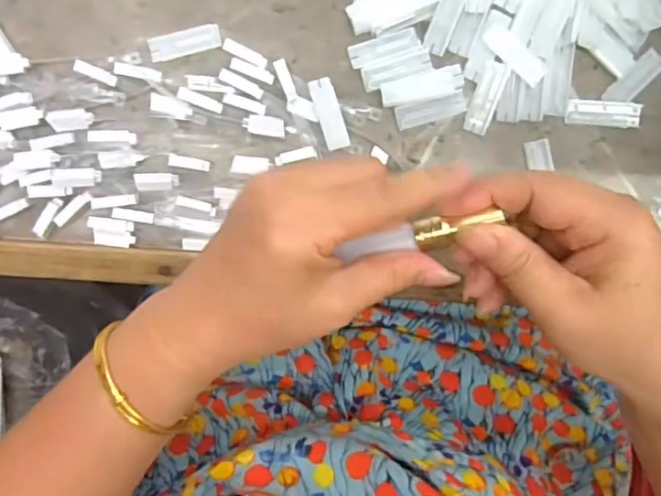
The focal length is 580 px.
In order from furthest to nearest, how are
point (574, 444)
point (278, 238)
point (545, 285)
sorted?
point (574, 444)
point (545, 285)
point (278, 238)

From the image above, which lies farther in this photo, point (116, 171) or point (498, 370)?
point (498, 370)

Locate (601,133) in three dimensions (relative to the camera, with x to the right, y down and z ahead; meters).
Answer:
(0.163, -0.069, 0.349)

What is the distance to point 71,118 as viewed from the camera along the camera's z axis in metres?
0.34

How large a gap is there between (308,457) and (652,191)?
0.26m

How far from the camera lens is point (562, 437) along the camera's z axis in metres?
0.38

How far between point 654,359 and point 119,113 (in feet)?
0.98

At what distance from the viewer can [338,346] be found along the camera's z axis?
15.78 inches

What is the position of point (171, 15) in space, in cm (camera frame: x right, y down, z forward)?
(-9.3, -13.7, 33.9)

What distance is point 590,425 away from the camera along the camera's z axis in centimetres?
38.9

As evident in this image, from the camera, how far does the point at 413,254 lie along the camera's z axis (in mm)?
249

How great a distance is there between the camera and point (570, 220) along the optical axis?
9.10 inches

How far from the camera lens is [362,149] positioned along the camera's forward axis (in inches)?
13.39

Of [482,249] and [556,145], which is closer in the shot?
[482,249]

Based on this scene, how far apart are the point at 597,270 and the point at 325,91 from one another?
0.18 metres

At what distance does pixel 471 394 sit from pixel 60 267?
270mm

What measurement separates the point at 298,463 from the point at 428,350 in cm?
14.3

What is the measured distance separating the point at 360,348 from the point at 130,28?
24.5 centimetres

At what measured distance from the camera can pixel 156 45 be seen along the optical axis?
0.34m

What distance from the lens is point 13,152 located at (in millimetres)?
329

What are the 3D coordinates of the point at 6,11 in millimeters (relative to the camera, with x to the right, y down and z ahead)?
(-186, -136, 332)

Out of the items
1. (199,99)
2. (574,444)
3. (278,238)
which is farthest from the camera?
(574,444)

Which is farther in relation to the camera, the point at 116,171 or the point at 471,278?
the point at 116,171
